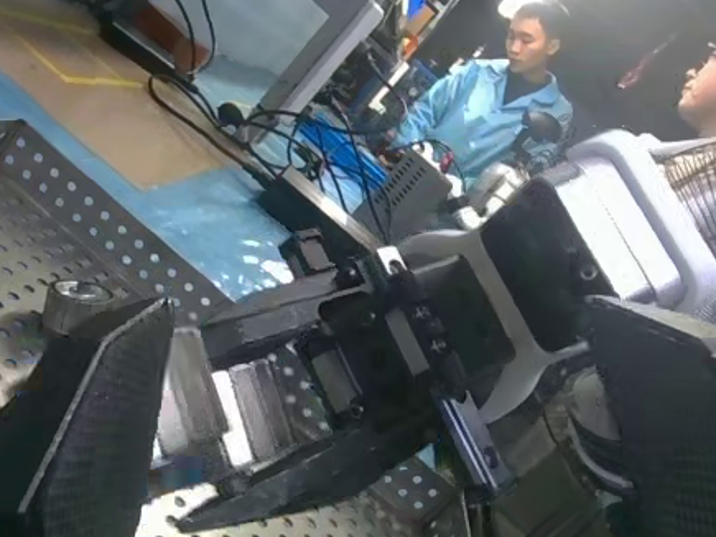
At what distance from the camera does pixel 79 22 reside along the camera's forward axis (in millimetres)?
861

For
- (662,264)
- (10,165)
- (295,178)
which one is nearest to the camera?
(662,264)

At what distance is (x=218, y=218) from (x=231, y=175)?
0.180 meters

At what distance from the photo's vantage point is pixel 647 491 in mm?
88

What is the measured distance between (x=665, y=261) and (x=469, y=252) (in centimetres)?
5.8

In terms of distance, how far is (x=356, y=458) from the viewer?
6.65 inches

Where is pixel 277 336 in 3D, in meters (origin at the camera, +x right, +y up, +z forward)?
(-0.022, -0.018, 0.170)

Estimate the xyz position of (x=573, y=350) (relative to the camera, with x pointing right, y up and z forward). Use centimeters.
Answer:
(5.8, -2.2, 18.0)

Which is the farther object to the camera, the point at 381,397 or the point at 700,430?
the point at 381,397

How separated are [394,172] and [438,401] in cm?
102.6

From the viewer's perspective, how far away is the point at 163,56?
95.9cm

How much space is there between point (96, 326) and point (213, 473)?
0.205ft

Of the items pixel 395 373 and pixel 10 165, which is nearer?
pixel 395 373

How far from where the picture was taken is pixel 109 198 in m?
0.410

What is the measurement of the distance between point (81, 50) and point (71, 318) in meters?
0.572

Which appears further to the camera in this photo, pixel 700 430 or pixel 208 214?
pixel 208 214

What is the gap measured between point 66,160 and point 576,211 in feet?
1.149

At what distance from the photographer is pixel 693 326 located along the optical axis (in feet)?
0.283

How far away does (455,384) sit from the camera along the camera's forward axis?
0.177 m

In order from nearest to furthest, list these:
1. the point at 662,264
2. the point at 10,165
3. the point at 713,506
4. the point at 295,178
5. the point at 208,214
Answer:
the point at 713,506, the point at 662,264, the point at 10,165, the point at 208,214, the point at 295,178

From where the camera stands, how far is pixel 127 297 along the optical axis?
39.7 cm

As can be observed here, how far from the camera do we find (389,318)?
183mm

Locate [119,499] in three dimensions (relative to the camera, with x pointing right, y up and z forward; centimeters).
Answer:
(-3.0, -2.9, 7.8)
